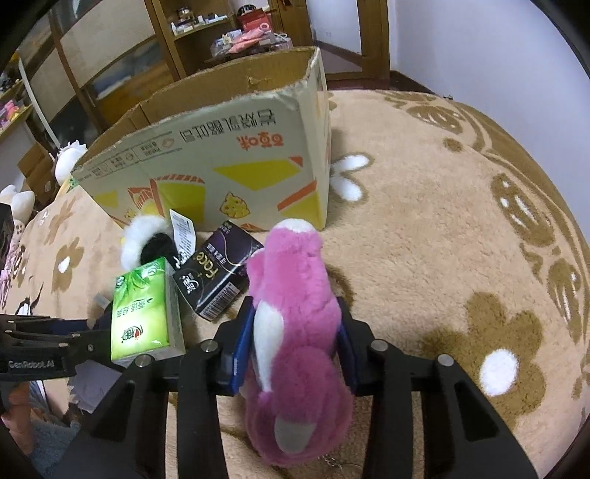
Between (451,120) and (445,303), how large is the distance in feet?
0.94

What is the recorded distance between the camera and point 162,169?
0.430 ft

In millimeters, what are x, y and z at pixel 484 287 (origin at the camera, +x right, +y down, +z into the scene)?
(136, 30, 119)

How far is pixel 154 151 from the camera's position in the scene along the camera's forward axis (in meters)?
0.12

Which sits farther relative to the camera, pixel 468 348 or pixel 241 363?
pixel 468 348

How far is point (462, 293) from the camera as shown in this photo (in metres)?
0.12

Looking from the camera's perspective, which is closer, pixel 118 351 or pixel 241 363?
pixel 241 363

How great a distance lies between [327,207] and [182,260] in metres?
0.13

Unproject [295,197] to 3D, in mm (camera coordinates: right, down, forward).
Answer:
(1, -30, 144)

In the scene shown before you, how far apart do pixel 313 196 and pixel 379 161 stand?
10.7 centimetres

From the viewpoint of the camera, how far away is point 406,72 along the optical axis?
1266mm

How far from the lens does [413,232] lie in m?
0.15

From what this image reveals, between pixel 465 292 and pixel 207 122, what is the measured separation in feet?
0.62

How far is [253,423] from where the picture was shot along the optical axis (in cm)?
6.7

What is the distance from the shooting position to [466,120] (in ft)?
0.80

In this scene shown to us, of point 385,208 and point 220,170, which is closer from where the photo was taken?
point 220,170

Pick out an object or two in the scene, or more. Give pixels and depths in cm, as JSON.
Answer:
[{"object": "pink plush bear", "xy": [291, 265], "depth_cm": 9.2}, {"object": "open cardboard box", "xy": [221, 158], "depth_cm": 12.2}, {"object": "flowered rug", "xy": [443, 221], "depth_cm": 15.4}]

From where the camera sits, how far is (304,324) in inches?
3.29
